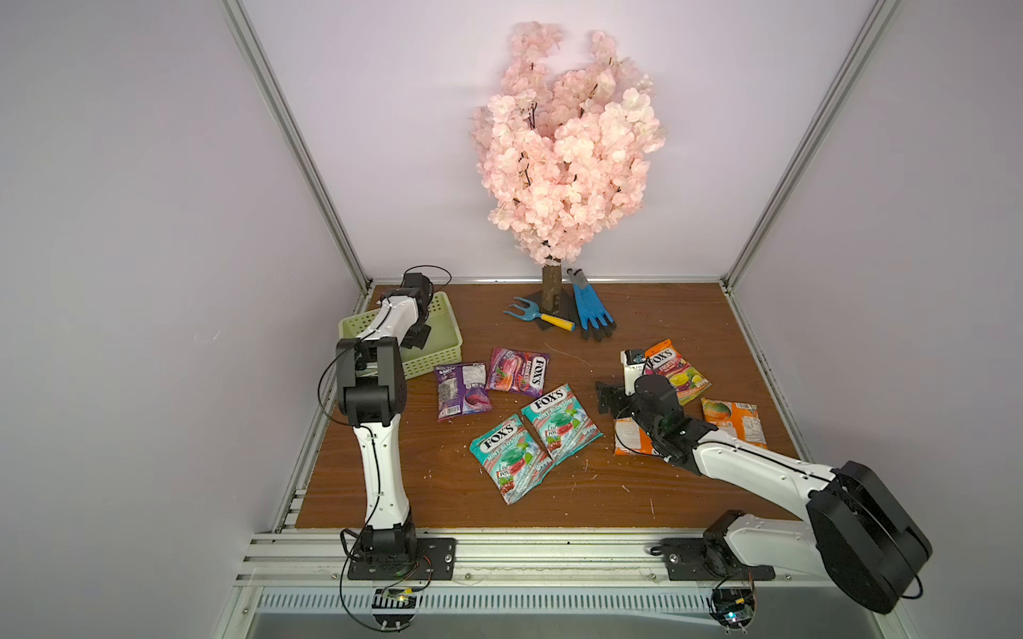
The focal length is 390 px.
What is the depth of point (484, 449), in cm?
87.3
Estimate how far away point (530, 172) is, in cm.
68.3
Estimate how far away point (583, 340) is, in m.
1.090
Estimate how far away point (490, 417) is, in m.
0.939
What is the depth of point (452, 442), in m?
0.908
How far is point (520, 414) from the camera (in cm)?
94.4
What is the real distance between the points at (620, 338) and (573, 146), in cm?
58.8
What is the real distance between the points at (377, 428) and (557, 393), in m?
0.465
